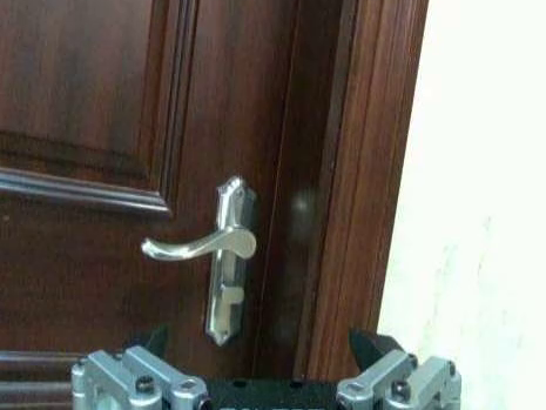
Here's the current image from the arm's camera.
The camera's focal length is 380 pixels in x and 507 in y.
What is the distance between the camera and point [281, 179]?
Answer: around 0.429 m
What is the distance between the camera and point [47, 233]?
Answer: around 0.357 m
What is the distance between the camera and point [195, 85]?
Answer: around 0.399 m
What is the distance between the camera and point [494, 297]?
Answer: around 0.467 m
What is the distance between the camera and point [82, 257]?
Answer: around 0.372 m
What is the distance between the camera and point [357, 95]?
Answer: around 0.353 m
